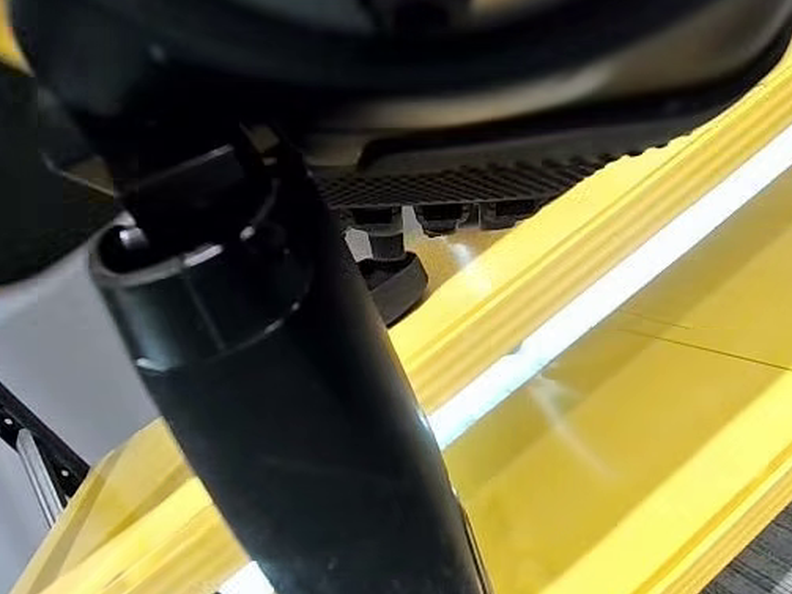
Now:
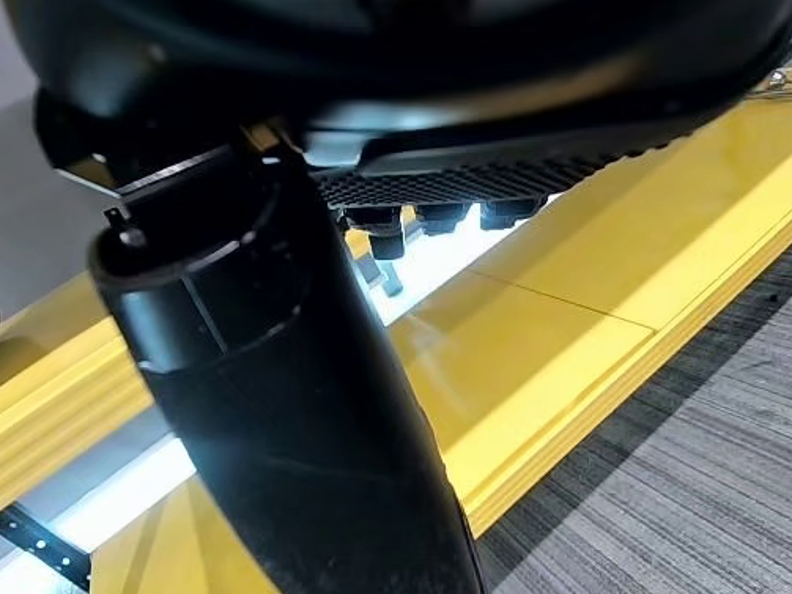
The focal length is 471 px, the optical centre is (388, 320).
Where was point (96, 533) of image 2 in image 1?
[252, 593]
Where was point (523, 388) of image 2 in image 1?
[699, 455]
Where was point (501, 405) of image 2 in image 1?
[675, 474]
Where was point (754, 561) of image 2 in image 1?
out of view
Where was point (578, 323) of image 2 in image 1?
[752, 382]
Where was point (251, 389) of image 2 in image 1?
on the gripper
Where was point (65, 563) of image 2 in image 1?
out of view
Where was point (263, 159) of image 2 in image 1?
on the gripper
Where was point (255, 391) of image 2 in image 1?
on the gripper
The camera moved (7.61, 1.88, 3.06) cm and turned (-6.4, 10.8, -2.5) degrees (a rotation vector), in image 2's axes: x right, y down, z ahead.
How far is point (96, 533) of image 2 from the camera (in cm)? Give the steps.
In image 1: (252, 593)
Lens distortion: small
Corrected for the turn = (252, 593) rotated by (6.4, -10.8, 2.5) degrees = (149, 536)
Disparity in x = 149 - 96 = 53 px
Pixels from centre = 149 - 388 = -239 px
Depth = (focal length * move right - pixels from centre * move ahead) / disparity = (471 * 7.61 - (-239) * 3.06) / 53 = (3584.31 - (-731.34)) / 53 = 4315.65 / 53 = 81.4 cm
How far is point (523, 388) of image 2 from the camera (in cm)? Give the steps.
In image 1: (699, 455)
Lens distortion: small
Corrected for the turn = (699, 455) rotated by (6.4, -10.8, 2.5) degrees = (574, 400)
Disparity in x = 574 - 523 = 51 px
Pixels from centre = 574 - 388 = 186 px
Depth = (focal length * move right - pixels from centre * move ahead) / disparity = (471 * 7.61 - 186 * 3.06) / 51 = (3584.31 - 569.16) / 51 = 3015.15 / 51 = 59.1 cm
